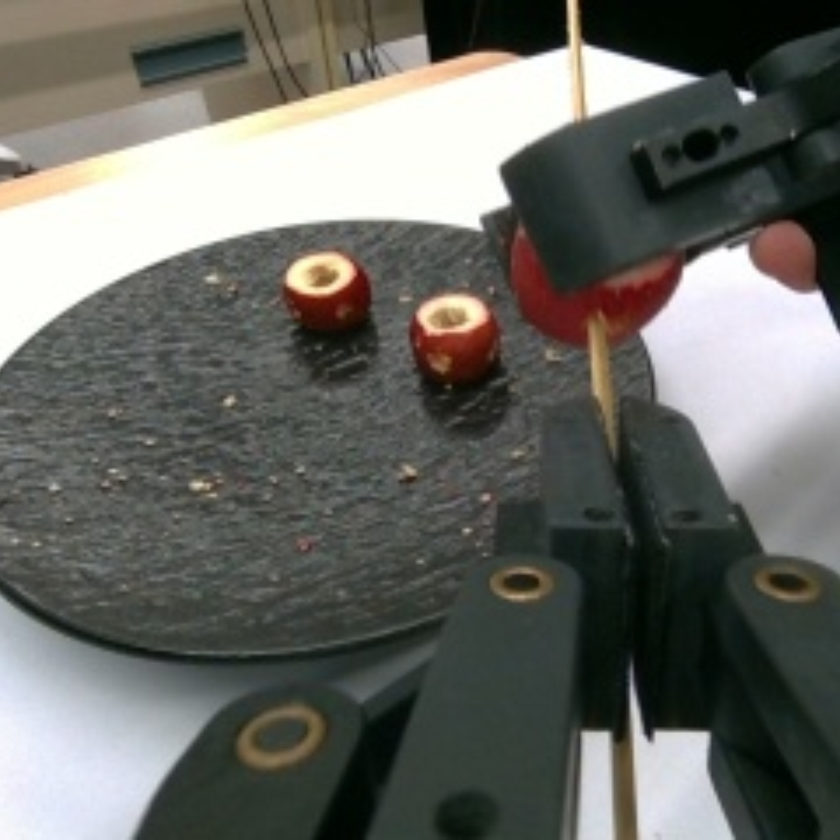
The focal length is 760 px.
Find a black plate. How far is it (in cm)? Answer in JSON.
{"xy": [225, 484], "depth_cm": 22.1}
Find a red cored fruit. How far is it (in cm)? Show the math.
Pixel: (453, 330)
Opposite edges: (455, 295), (455, 383)
Apparent size = 383 − 295 = 88 px
Actual size ≈ 3.1 cm
Depth = focal length × actual size ÷ apparent size = 760 × 3.1 ÷ 88 = 26.8 cm
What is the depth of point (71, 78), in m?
1.24
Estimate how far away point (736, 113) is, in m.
0.12
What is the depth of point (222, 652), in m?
0.17
